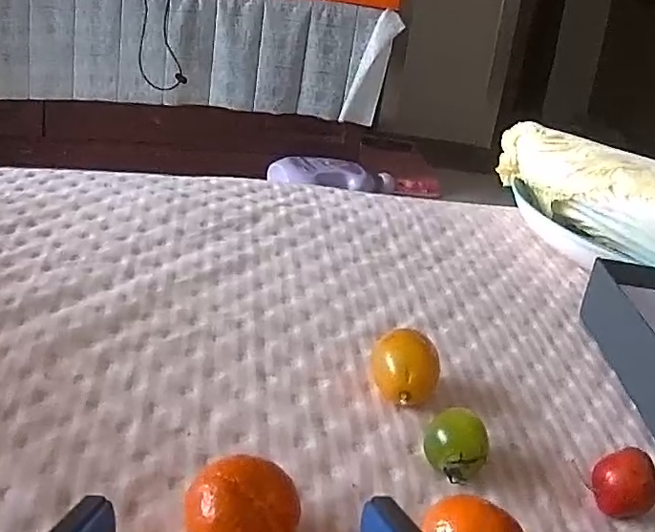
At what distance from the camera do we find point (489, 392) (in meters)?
0.356

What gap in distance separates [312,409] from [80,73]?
1.586 metres

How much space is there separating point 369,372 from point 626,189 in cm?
29.7

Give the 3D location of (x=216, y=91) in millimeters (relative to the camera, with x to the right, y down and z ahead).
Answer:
(-271, -444, 1749)

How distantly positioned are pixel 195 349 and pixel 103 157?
5.084ft

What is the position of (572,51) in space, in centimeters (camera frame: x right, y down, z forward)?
(129.1, -113.4, 346.2)

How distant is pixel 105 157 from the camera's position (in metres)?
1.773

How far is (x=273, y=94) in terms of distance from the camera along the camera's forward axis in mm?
1776

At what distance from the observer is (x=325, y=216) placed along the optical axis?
1.698 feet

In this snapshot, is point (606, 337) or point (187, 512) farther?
point (606, 337)

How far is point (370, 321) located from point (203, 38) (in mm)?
1443

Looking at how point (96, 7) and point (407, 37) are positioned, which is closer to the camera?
point (96, 7)

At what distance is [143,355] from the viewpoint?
33.2 centimetres

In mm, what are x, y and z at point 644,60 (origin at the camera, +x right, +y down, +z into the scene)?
(1549, -1015, 3118)

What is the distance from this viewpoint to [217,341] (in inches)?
14.00

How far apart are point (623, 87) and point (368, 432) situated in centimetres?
347.8

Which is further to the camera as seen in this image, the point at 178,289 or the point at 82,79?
the point at 82,79

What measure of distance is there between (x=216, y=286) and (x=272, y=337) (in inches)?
2.29

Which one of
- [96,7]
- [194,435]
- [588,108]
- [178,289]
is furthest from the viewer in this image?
[588,108]

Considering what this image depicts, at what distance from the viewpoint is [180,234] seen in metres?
0.459

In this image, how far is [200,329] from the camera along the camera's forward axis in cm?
36.2

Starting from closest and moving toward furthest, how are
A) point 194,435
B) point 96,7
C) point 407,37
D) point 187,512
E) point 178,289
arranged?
point 187,512 < point 194,435 < point 178,289 < point 96,7 < point 407,37

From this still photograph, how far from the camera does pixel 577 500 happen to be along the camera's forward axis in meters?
0.289
